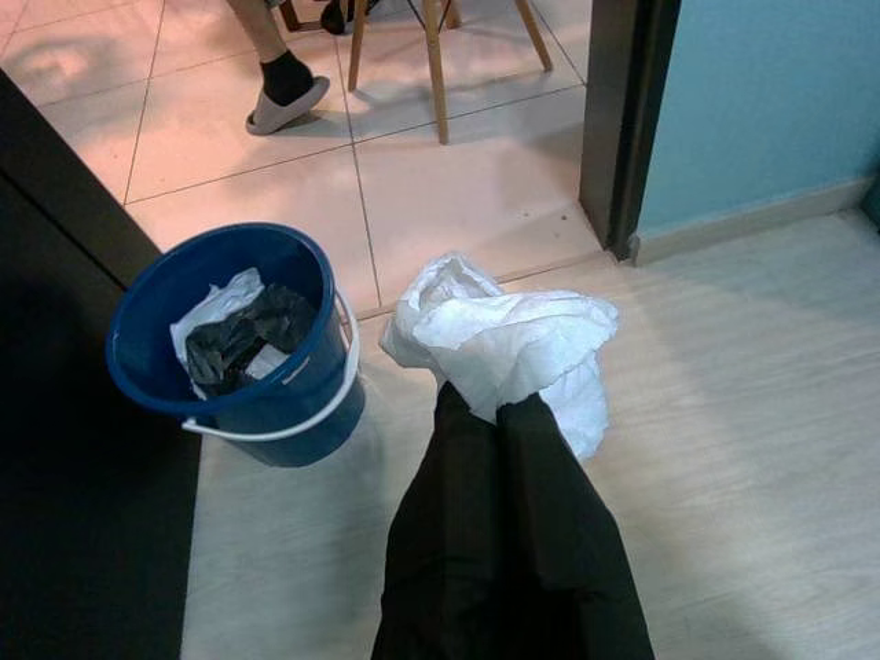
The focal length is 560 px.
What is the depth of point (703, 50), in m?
0.67
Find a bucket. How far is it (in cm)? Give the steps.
Location: (297, 413)
Opposite edges: (203, 433), (303, 233)
Apparent size = sqrt((303 - 203)^2 + (433 - 233)^2) = 224 px
Physical size ≈ 28.1 cm
Depth = focal length * physical size / apparent size = 560 * 28.1 / 224 = 70.2 cm
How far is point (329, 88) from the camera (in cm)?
141.6
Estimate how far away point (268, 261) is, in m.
0.80
